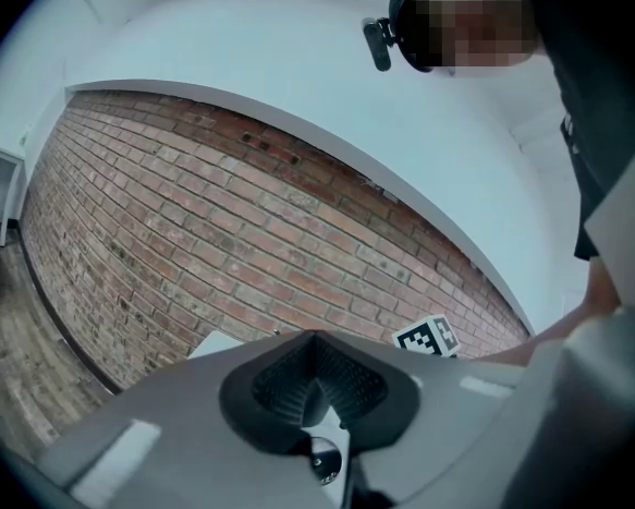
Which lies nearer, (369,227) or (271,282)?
(271,282)

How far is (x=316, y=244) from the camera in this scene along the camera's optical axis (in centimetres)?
51.7

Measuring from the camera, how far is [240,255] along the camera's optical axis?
0.473 meters

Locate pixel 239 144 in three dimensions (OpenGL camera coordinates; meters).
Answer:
(-0.266, 0.375, -0.468)

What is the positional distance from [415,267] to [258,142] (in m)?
0.733

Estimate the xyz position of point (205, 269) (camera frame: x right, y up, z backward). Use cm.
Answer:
(-34.7, -4.8, -45.2)

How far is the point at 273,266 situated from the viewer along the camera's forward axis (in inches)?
19.37

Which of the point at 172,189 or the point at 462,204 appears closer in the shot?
the point at 172,189

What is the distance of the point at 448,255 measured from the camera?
0.623 metres

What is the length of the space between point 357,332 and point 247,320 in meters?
0.373

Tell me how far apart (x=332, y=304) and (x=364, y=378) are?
474 millimetres

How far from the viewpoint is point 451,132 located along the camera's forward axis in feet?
1.558

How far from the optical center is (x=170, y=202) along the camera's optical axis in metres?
0.427

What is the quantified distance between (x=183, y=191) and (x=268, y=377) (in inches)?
24.47

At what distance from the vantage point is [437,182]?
0.448 metres

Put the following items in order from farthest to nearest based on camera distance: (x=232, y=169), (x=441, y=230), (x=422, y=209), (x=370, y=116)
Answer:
(x=441, y=230), (x=422, y=209), (x=232, y=169), (x=370, y=116)

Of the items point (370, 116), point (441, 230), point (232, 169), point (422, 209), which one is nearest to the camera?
point (370, 116)

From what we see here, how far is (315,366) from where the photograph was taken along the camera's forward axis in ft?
0.331

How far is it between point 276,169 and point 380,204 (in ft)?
1.245

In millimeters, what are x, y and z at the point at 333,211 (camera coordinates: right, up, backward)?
(53, 139, -527)

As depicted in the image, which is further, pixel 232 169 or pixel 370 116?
pixel 232 169

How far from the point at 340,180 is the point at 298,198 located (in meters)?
0.159

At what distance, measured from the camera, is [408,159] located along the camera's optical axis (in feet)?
1.400
